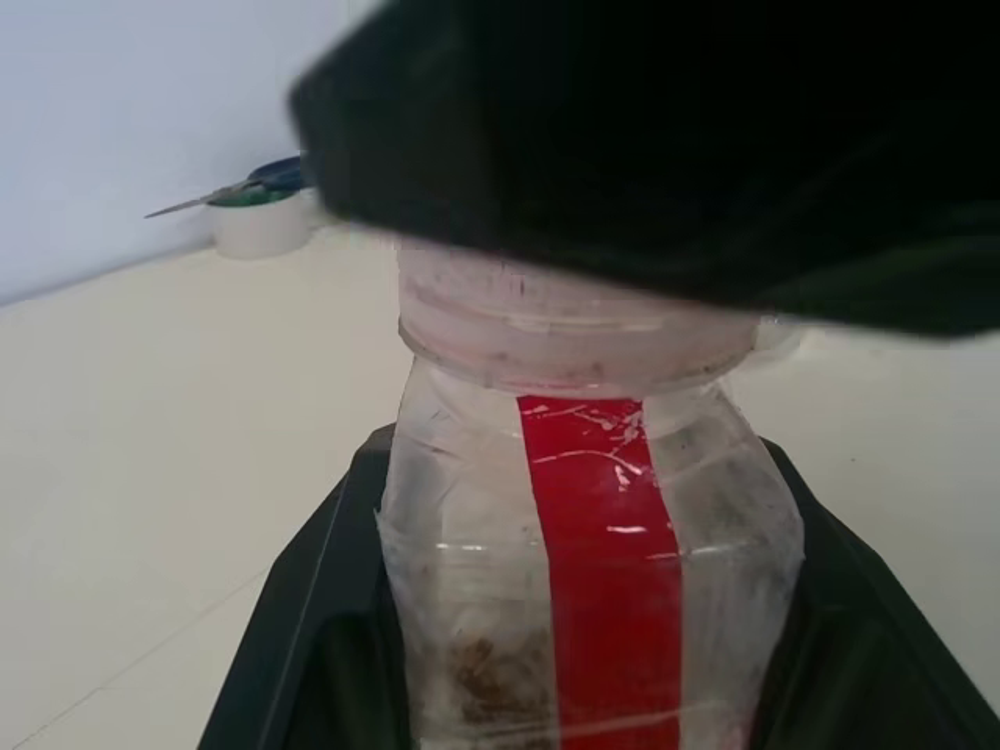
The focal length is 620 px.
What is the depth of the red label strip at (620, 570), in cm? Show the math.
True size ≈ 1.2 cm
Opposite edges: (550, 579), (678, 563)
Apparent size = √((678 - 550)² + (579 - 563)²) = 129 px
Depth = focal length × true size / apparent size = 620 × 1.2 / 129 = 5.8 cm
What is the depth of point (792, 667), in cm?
6.1
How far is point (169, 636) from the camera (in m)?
0.22
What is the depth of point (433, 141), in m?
0.06
